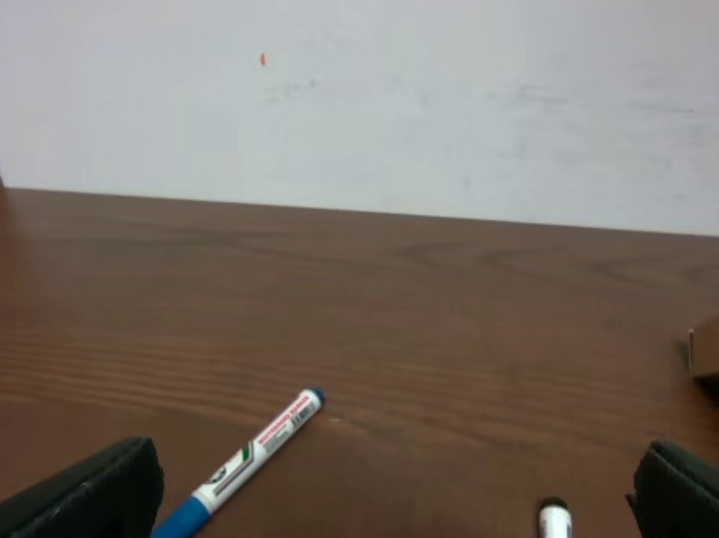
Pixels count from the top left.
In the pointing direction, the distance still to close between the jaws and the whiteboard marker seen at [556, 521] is 0.107 m.
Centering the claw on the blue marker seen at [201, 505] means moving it 0.098 m left and 0.145 m down.
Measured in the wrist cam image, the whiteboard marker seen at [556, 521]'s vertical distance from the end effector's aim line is 0.146 m down.
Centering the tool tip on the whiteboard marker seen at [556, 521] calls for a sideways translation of 0.082 m right.
